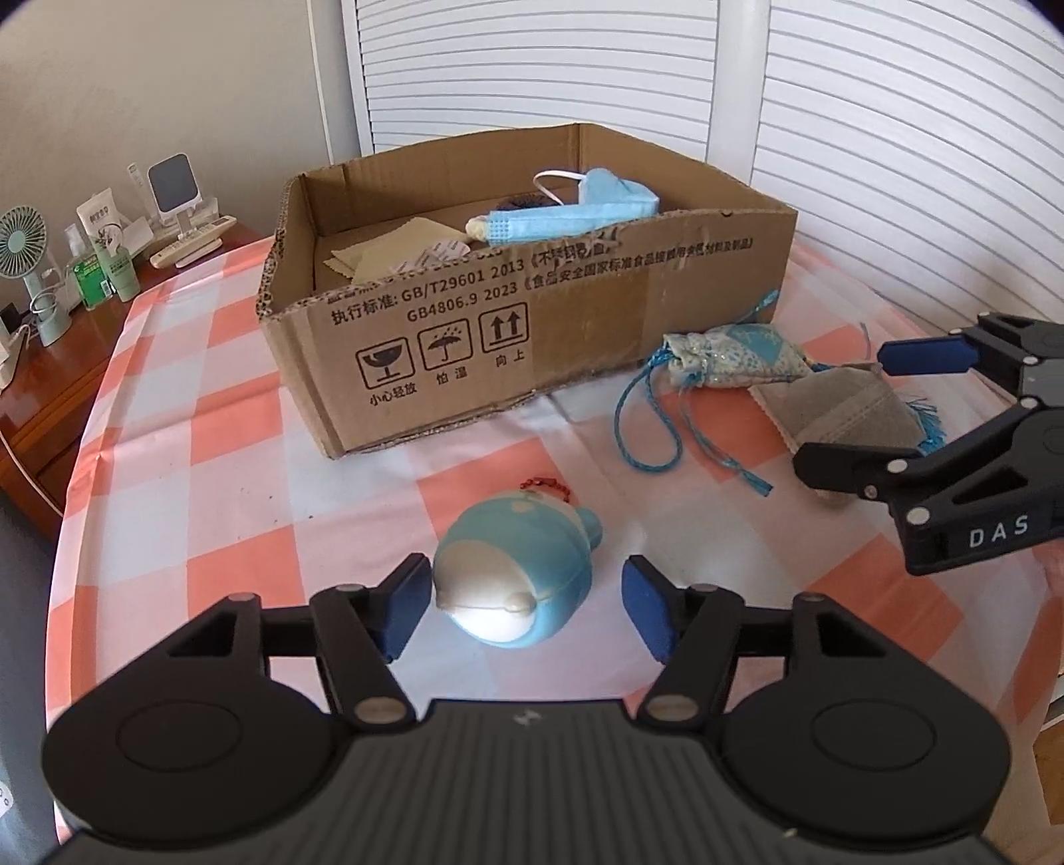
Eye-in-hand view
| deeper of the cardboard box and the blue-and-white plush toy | the cardboard box |
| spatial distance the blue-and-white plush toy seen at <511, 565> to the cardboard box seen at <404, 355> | 4 inches |
